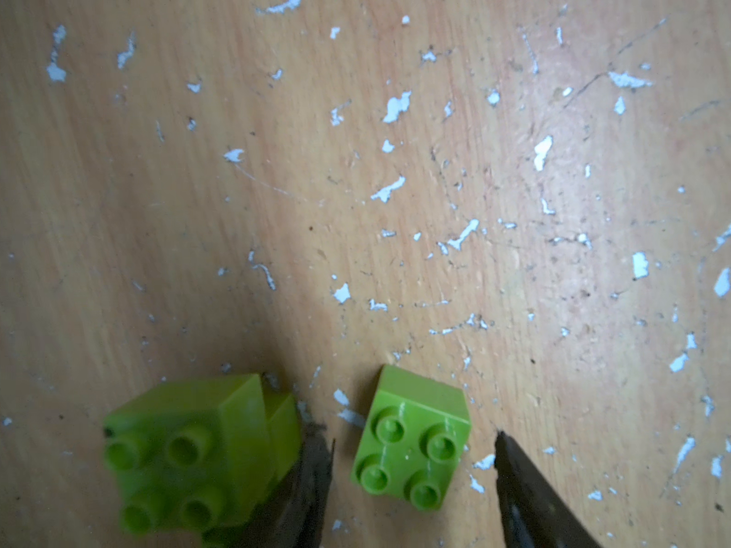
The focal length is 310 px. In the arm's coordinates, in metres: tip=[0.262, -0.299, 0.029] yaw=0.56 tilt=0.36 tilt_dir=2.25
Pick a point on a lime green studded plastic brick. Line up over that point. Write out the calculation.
Lime green studded plastic brick: pixel (415, 434)
Going straight down, the gripper lands at: (406, 452)
Error right in the picture ≈ 0.002 m
Error up in the picture ≈ 0.006 m
Picture right, in the arm's axes = (cos(yaw), sin(yaw)) = (cos(0.56), sin(0.56)) = (0.847, 0.531)
Picture up, in the arm's axes = (-sin(yaw), cos(yaw)) = (-0.531, 0.847)
Move = error right × picture right + error up × picture up = 0.002 × (0.847, 0.531) + 0.006 × (-0.531, 0.847) = (-0.001, 0.006) m
New position = tip + move = (0.262, -0.299) + (-0.001, 0.006) = (0.261, -0.293) m
Distance to move = √((-0.001)² + 0.006²) = 0.006 m
Already lined up (within 0.02 m)? 0.006 < 0.02, so yes
